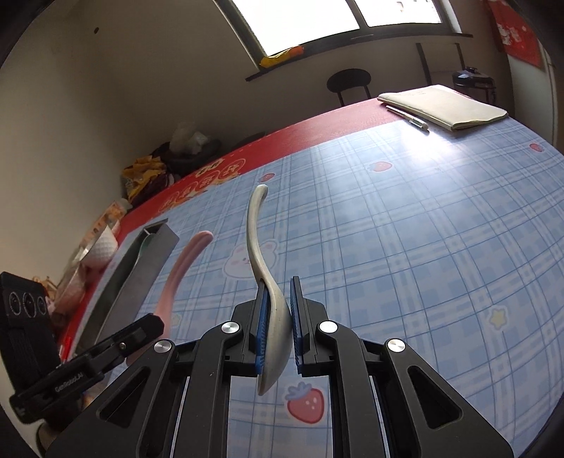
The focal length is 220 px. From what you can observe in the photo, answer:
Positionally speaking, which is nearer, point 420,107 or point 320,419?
point 320,419

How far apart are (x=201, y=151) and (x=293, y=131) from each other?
30.37 inches

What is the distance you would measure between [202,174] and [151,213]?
196 mm

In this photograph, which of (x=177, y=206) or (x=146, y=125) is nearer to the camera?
(x=177, y=206)

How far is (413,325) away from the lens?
0.354ft

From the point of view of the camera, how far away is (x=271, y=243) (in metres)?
0.225

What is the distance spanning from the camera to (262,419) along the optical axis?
0.341 feet

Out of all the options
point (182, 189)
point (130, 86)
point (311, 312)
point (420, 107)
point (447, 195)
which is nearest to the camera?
point (311, 312)

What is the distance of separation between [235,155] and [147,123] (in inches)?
44.02

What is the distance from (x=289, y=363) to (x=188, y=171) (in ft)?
3.640

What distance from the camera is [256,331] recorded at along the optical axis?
7.7cm

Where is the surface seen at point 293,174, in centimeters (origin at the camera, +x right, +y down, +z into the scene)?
(2.2, -8.9, 31.4)

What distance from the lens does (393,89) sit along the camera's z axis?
921 millimetres

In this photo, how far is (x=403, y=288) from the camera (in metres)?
0.128

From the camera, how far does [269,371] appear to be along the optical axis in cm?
8.4

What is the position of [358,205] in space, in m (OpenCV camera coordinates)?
(0.080, -0.028, 0.206)

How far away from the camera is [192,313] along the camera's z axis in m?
0.203

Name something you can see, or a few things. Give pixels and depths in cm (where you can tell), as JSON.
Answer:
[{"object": "beige spoon", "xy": [257, 242]}, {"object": "white bowl", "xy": [100, 250], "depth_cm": 44.9}, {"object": "pen", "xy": [408, 118], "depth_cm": 28.0}, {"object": "notebook", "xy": [447, 106]}, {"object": "tray", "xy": [140, 267], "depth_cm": 26.3}, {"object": "pink spoon", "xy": [183, 264], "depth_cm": 17.5}]
